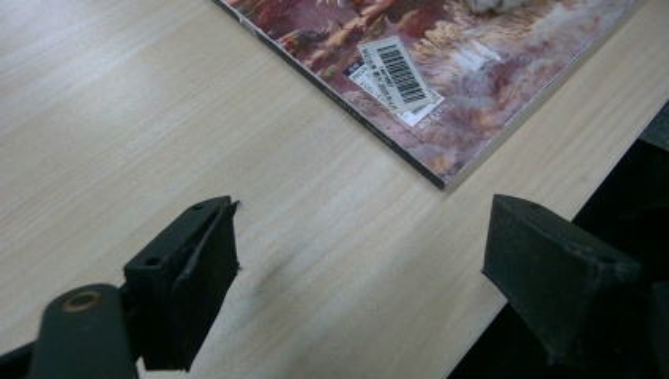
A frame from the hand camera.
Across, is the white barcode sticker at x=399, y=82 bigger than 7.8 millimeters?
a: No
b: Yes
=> b
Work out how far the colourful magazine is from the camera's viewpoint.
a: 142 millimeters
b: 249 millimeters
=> a
